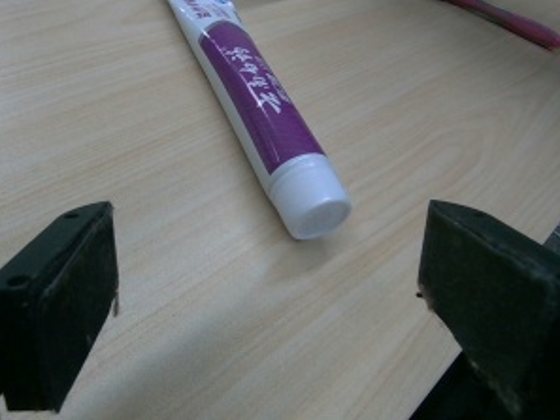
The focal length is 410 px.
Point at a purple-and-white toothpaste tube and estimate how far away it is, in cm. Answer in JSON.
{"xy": [253, 110], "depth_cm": 18.3}
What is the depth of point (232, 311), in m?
0.151
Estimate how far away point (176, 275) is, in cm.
15.5
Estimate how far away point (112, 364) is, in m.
0.132
